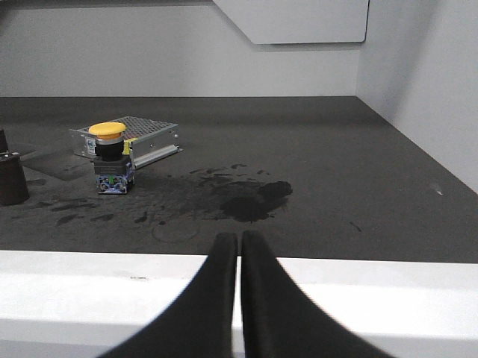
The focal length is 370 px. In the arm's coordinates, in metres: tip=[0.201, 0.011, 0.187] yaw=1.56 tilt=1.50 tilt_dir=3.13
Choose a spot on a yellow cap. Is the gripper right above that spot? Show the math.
Yellow cap: pixel (107, 130)
Going straight down, the gripper lands: below the picture
Gap right in the picture ≈ -0.136 m
Gap up in the picture ≈ 0.281 m
Picture right, in the arm's axes = (cos(yaw), sin(yaw)) = (cos(1.56), sin(1.56)) = (0.011, 1.000)
Picture up, in the arm's axes = (-sin(yaw), cos(yaw)) = (-1.000, 0.011)
Move = gap right × picture right + gap up × picture up = -0.136 × (0.011, 1.000) + 0.281 × (-1.000, 0.011) = (-0.282, -0.133) m
Target = tip + move = (0.201, 0.011) + (-0.282, -0.133) = (-0.081, -0.122) m
Length of the move = √((-0.282)² + (-0.133)²) = 0.312 m
Lined up (within 0.02 m)? 0.312 ≥ 0.02, so no
